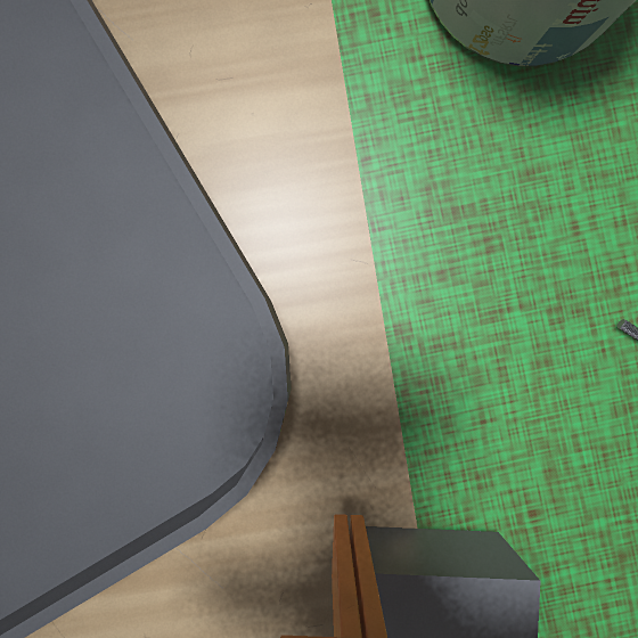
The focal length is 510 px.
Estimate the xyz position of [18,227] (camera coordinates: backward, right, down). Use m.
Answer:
(-0.179, -0.104, -0.032)

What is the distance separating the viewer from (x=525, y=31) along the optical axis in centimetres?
16.2

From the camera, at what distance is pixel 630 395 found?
18.7 cm

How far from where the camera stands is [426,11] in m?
0.186

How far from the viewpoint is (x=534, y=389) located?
0.613 feet

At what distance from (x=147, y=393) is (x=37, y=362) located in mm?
40

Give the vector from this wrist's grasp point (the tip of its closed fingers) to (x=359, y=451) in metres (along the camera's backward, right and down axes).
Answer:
(-0.031, 0.006, -0.020)

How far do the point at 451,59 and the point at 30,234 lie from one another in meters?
0.162

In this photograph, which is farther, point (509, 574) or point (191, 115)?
point (191, 115)

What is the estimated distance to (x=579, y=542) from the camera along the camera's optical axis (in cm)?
18.7

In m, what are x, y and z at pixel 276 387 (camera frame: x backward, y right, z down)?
(-0.158, -0.013, 0.021)

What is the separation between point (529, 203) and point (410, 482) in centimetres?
11.0

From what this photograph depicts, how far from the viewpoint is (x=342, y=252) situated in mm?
183

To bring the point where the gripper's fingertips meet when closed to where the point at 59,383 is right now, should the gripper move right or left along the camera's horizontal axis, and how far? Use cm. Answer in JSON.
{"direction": "left", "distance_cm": 9.9}

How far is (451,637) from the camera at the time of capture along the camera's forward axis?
0.149 meters

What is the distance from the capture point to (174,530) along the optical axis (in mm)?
159

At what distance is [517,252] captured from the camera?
0.612 ft

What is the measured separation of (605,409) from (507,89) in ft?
0.399

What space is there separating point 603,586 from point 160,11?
26.1cm

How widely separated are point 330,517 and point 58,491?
0.314 feet

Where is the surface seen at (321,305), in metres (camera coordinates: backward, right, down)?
(-0.183, 0.001, -0.005)

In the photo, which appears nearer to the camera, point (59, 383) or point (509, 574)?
point (509, 574)

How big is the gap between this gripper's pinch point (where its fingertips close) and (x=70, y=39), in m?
0.192
